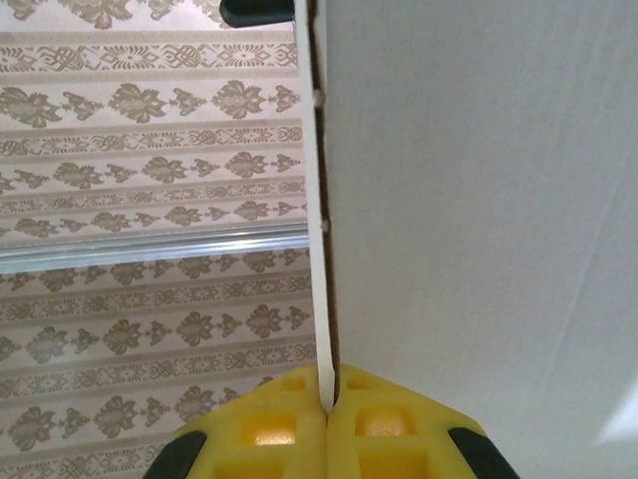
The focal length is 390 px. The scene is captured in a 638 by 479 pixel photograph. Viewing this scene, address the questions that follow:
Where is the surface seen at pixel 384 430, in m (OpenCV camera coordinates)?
(0.012, 0.036, 0.072)

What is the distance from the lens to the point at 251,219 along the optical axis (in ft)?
2.66

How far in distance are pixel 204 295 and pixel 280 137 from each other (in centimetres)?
37.2

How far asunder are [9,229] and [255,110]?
0.54 metres

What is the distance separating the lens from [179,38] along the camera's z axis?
44.8cm

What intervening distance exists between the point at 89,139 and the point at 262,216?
1.127ft

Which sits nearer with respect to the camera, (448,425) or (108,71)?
(448,425)

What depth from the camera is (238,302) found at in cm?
79.2

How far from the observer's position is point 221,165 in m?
0.65

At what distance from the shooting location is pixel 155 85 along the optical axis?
0.50m

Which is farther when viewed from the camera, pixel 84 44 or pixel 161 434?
pixel 161 434

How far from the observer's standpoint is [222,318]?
77.4 cm

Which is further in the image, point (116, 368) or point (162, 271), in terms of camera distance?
point (162, 271)

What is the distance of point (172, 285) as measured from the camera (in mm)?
796

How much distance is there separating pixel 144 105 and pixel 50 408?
21.70 inches

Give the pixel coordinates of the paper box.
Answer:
[478,199]

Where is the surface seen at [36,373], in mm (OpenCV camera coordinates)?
(-517, 243, 697)

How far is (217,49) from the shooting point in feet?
1.53
